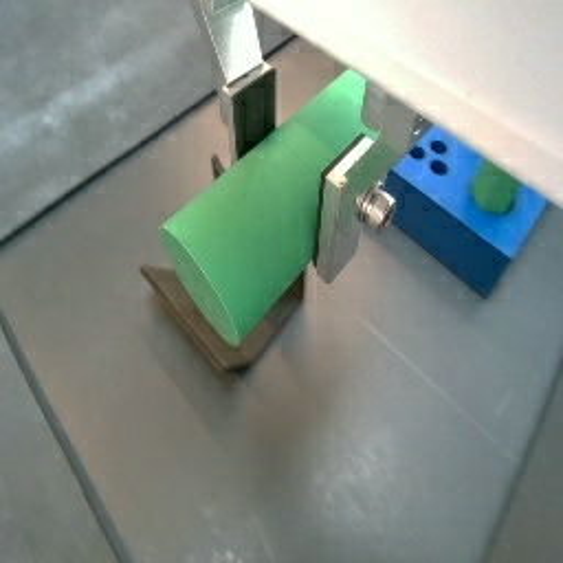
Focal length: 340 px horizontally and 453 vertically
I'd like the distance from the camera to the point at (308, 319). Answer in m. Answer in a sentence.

From where the picture was taken, the point at (308, 319) is about 0.34m away.

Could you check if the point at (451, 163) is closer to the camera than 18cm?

nope

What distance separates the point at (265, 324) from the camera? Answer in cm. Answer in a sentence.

The point at (265, 324) has a depth from the camera of 33cm.

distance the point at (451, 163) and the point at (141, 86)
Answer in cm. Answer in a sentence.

Taking depth into account, the point at (451, 163) and the point at (141, 86) are 40cm apart.

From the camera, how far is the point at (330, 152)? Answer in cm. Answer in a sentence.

In camera coordinates, the point at (330, 152) has a depth of 13cm.

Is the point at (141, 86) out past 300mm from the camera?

yep

